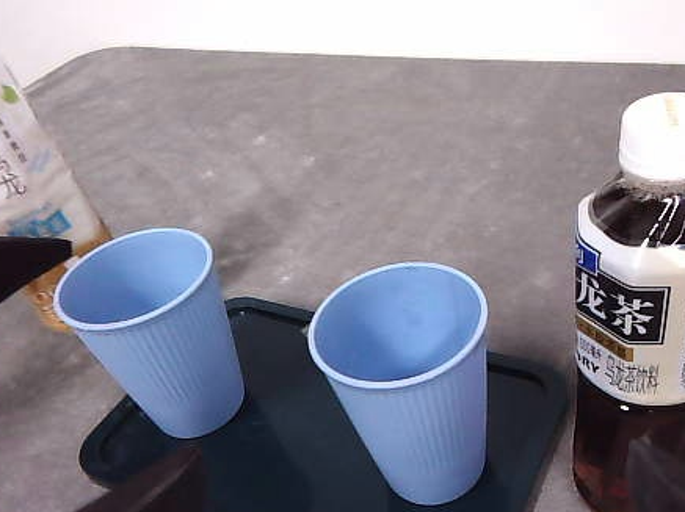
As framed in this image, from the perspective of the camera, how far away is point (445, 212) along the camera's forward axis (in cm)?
56.3

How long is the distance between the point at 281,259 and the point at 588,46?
1.275 ft

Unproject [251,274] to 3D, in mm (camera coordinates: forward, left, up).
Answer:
(555, 70, -15)

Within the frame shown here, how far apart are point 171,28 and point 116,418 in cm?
63.5

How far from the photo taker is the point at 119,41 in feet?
3.30

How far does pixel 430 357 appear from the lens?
14.52 inches

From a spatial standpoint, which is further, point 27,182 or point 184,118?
point 184,118

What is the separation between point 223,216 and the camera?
0.63 m

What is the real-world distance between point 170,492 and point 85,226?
0.39 meters

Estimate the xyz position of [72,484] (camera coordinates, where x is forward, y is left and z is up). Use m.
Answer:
(0.428, 0.157, -0.135)

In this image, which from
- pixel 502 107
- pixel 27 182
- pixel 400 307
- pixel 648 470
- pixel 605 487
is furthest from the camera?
pixel 502 107

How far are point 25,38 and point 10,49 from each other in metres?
0.05

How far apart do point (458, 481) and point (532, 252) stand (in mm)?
209

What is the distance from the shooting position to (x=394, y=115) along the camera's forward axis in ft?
2.33

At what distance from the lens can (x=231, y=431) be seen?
1.409 feet

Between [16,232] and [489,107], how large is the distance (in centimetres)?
43.0

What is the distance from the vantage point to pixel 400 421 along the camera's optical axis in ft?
1.00

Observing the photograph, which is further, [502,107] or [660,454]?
[502,107]

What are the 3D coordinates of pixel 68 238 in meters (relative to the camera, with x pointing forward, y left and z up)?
(0.460, 0.168, 0.010)

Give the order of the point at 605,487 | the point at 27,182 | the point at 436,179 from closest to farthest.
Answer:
the point at 605,487
the point at 27,182
the point at 436,179

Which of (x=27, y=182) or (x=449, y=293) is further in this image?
(x=27, y=182)

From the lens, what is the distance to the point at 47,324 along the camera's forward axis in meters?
0.55

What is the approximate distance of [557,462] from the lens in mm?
361
